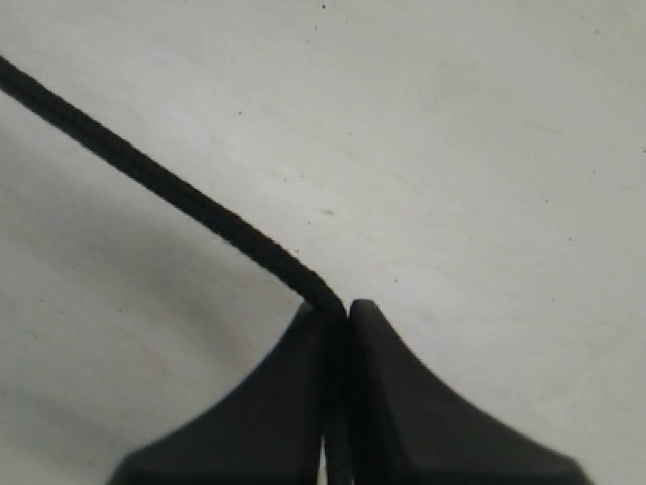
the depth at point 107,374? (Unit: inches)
6.7 inches

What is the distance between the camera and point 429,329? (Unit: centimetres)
20.4 centimetres

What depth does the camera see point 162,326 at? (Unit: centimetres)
17.5 centimetres

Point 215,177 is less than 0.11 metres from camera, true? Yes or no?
no

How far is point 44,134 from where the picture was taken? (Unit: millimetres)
162 millimetres

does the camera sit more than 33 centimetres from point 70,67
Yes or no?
no

